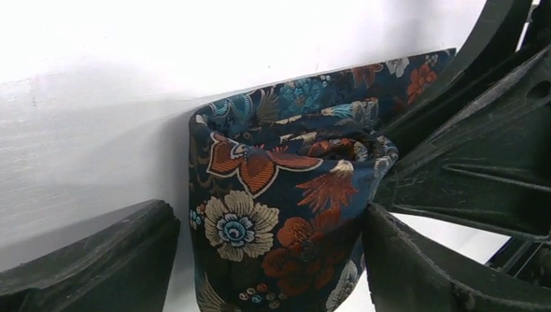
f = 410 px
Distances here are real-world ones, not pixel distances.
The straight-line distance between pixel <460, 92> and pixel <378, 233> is 4.2 inches.
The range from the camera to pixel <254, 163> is 4.7 inches.
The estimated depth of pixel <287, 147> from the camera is 6.1 inches.
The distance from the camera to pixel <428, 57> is 9.9 inches.
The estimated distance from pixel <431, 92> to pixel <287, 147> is 3.7 inches.
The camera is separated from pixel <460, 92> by 7.7 inches.
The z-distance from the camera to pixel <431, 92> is 8.0 inches.
